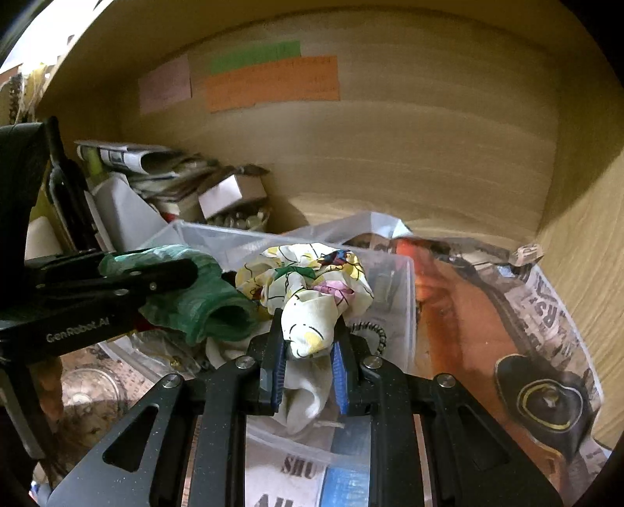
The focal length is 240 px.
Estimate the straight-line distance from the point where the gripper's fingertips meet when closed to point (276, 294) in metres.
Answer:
0.024

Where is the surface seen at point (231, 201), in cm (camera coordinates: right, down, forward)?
(-9.7, -7.5, 29.8)

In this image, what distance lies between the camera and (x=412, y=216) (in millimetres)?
310

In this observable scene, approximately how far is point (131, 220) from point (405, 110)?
39.0 cm

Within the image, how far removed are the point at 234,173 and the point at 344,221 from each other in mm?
160

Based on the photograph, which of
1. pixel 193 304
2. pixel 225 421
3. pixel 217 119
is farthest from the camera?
pixel 217 119

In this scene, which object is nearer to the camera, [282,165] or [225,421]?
[225,421]

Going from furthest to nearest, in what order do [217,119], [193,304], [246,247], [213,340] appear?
[217,119], [246,247], [213,340], [193,304]

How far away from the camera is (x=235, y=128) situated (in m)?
0.313

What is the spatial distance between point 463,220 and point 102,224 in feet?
1.681

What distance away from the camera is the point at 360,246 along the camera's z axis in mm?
341

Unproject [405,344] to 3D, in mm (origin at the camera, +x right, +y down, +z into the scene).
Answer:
(57, 49, 123)

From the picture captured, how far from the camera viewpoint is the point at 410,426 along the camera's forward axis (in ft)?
0.156

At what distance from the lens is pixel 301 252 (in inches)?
6.22

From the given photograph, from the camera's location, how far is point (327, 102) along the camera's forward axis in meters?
0.258

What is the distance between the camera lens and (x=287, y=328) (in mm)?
98

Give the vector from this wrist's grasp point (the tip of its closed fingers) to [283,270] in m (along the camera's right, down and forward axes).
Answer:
(-0.014, -0.030, 0.012)

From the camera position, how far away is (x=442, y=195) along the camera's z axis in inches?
10.93

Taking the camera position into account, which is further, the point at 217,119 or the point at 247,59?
the point at 217,119

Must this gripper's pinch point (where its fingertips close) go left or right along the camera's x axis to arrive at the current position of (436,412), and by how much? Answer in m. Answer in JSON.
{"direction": "right", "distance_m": 0.039}

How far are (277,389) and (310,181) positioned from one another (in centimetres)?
30.2

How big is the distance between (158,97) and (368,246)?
0.457 meters

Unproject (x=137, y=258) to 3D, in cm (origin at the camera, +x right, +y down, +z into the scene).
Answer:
(-11.7, 0.0, 13.7)

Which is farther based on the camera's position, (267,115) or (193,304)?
(267,115)

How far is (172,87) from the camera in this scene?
288 millimetres

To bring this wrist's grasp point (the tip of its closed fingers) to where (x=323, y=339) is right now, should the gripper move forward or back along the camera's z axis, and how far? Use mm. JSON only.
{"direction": "back", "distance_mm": 36}

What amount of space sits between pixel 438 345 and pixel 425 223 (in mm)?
181
